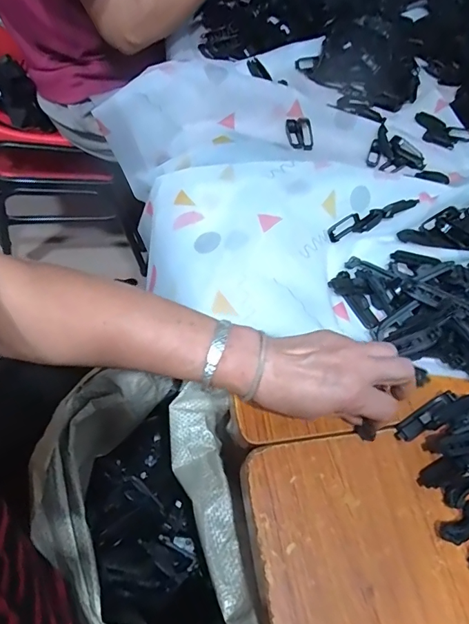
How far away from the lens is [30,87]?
2.633ft

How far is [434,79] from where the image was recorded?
73.9cm

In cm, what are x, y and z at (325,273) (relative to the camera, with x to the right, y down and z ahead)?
(10.0, -4.2, 46.0)

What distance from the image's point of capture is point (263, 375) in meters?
0.337

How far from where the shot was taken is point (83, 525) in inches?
15.81

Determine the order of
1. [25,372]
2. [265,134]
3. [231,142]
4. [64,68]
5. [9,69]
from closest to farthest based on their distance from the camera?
[25,372], [231,142], [265,134], [64,68], [9,69]

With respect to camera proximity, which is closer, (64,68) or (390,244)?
(390,244)

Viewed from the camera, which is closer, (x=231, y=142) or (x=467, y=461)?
(x=467, y=461)

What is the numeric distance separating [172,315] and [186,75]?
377 millimetres

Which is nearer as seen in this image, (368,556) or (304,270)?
(368,556)

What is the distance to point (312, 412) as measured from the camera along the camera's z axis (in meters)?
0.339

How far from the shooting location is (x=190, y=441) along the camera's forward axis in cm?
47.6

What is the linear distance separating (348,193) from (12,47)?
2.703ft

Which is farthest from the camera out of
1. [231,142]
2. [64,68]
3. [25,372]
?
[64,68]

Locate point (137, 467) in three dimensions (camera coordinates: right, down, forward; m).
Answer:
(-0.138, 0.221, 0.594)

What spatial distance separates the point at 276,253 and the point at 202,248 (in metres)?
0.087

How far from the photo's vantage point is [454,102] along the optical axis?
27.01 inches

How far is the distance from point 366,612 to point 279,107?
23.58 inches

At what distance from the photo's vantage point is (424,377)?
0.429 meters

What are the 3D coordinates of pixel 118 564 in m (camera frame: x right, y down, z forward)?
(-0.138, 0.302, 0.499)

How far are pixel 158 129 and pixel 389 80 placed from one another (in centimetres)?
39.6

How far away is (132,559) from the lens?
50.5cm

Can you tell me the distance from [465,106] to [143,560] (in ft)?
2.688
